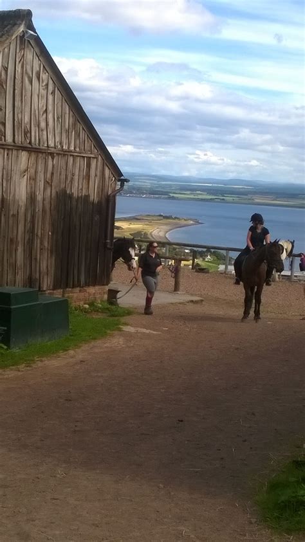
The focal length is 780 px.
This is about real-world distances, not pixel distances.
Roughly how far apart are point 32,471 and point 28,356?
5.03m

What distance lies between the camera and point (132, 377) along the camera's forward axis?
35.0 ft

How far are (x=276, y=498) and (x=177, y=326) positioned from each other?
9.93 metres

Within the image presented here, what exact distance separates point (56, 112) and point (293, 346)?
21.3ft

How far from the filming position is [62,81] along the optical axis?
51.2ft

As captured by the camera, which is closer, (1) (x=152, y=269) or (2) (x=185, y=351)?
(2) (x=185, y=351)

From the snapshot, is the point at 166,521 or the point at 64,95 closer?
the point at 166,521

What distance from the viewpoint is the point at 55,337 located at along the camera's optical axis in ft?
42.6

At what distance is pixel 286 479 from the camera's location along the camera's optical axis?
20.4 ft

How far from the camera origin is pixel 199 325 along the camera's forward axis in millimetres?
16359

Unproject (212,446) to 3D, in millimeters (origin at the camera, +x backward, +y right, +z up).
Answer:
(-7594, 583, -1703)

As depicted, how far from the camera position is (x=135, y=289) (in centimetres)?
2175

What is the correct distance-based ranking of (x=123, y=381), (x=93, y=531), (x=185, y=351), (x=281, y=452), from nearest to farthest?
(x=93, y=531) < (x=281, y=452) < (x=123, y=381) < (x=185, y=351)

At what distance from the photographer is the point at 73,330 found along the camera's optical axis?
551 inches

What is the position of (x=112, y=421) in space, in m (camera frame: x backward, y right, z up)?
(-8.43, -0.43, -1.62)

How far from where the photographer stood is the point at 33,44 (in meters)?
14.9

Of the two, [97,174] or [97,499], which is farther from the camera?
[97,174]

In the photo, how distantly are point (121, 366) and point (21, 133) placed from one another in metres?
5.51

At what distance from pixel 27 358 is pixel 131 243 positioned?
7361 millimetres

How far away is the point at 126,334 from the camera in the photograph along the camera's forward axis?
14508 millimetres

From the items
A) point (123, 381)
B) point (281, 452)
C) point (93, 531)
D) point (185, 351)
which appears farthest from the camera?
point (185, 351)

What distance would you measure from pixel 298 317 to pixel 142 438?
1200 cm

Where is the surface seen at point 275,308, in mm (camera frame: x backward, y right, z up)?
(-21375, 3345, -1036)
